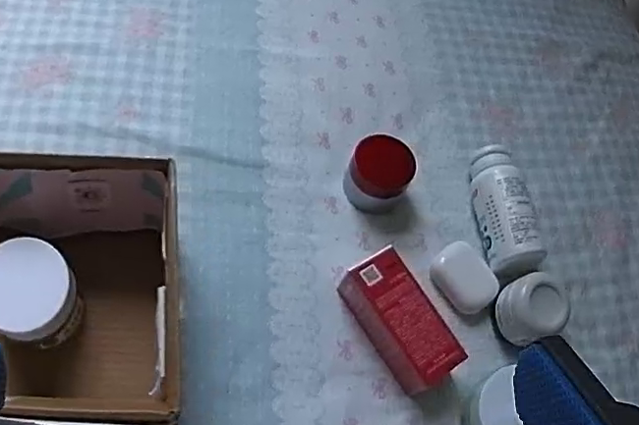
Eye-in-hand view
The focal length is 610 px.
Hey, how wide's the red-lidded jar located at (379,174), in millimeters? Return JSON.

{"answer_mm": 50}

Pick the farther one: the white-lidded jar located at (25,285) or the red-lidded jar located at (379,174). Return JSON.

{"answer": "red-lidded jar"}

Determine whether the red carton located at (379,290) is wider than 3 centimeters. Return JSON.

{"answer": true}

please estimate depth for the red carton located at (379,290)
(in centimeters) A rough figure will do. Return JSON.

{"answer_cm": 42}

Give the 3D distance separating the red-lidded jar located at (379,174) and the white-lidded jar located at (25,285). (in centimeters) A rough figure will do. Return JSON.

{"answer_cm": 28}

